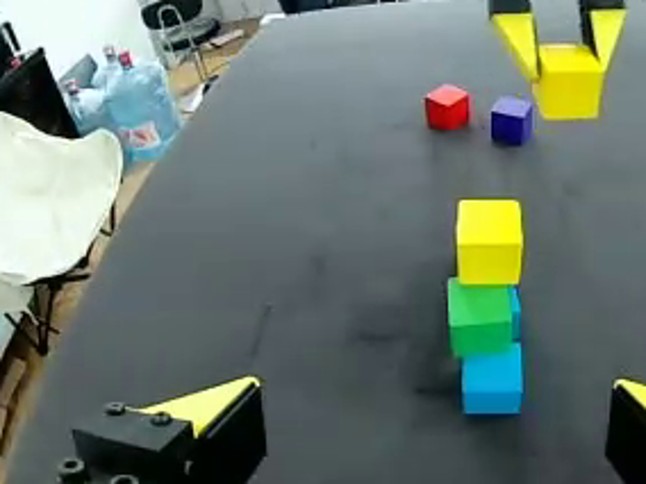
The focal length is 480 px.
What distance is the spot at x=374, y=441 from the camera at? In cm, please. approx. 24.9 cm
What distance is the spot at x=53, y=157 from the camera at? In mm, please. approx. 1322 mm
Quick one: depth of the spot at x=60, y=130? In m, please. approx. 1.649 m
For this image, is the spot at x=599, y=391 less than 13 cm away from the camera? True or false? false
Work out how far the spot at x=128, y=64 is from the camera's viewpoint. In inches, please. approx. 74.5 in
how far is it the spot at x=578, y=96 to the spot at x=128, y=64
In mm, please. approx. 2078 mm
